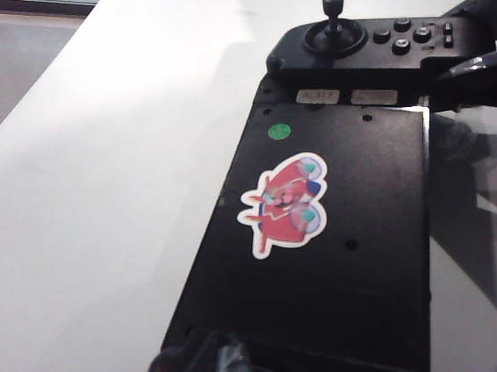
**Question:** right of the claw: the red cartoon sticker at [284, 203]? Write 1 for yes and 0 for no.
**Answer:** 1

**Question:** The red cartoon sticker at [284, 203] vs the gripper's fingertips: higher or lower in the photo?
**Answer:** higher

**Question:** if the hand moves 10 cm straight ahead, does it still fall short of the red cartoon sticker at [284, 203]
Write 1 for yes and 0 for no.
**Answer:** 0

